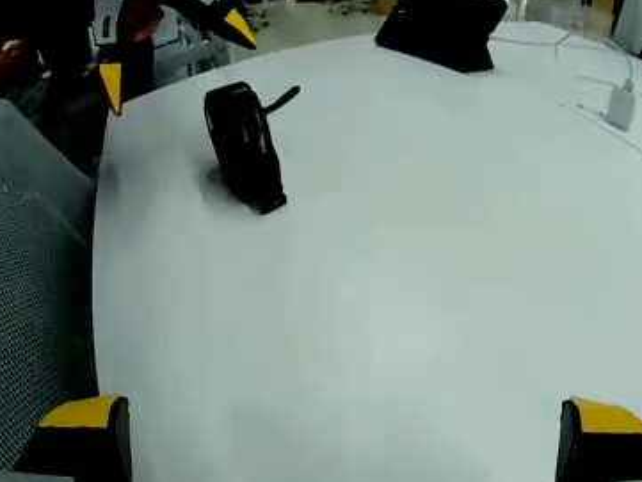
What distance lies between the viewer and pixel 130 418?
17.9 cm

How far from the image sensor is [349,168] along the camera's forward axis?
0.32m

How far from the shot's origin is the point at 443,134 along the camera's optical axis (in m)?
0.35

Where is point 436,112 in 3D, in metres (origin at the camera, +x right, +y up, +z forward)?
(0.124, 0.138, 0.376)

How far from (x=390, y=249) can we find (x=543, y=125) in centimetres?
25.4

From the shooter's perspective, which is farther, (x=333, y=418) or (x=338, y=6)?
(x=338, y=6)

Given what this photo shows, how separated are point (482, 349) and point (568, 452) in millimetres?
120

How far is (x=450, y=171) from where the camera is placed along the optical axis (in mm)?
302

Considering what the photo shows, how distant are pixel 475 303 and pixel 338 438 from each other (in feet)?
0.37

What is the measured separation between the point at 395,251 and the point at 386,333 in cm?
6.3

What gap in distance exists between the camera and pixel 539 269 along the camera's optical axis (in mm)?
222

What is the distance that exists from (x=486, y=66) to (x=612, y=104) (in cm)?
19.4

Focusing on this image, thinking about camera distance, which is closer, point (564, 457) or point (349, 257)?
point (564, 457)

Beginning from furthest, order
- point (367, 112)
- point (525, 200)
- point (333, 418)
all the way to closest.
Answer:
1. point (367, 112)
2. point (525, 200)
3. point (333, 418)

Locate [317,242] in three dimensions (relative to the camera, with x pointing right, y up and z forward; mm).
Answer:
(-3, -1, 262)

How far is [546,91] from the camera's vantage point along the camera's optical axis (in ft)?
1.33

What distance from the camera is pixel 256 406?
18.4 centimetres

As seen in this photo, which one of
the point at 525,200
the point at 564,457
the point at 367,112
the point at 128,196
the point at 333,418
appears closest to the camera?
the point at 564,457

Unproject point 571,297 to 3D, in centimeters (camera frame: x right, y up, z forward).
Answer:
(16.0, -4.0, 20.2)

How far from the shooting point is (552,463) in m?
0.14

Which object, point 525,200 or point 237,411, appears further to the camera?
point 525,200

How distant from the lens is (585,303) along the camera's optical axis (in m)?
0.20

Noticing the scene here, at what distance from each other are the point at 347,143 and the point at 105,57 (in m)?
0.25
